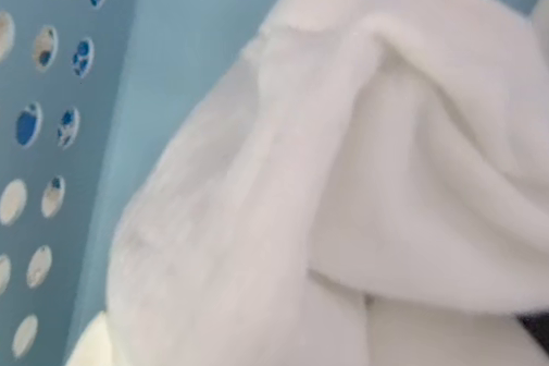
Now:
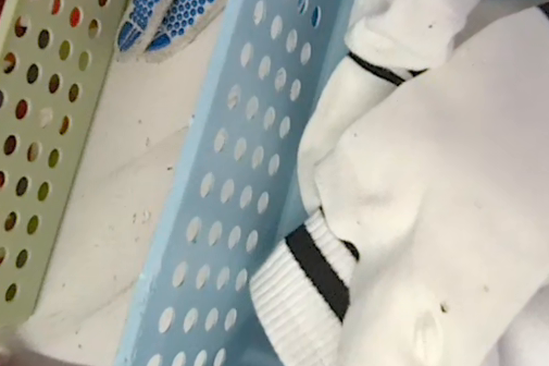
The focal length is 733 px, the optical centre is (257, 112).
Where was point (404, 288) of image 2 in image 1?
out of view
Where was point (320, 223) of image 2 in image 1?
out of view
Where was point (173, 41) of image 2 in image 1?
out of view
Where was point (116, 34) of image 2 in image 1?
out of view
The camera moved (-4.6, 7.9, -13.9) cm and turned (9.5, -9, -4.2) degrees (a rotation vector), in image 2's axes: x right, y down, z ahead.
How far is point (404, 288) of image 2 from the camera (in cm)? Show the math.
Match in image 1: out of view, so can't triangulate
Depth ~ 22.1 cm
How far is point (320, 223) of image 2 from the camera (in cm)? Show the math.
Match in image 1: out of view, so can't triangulate
Depth ~ 27.0 cm
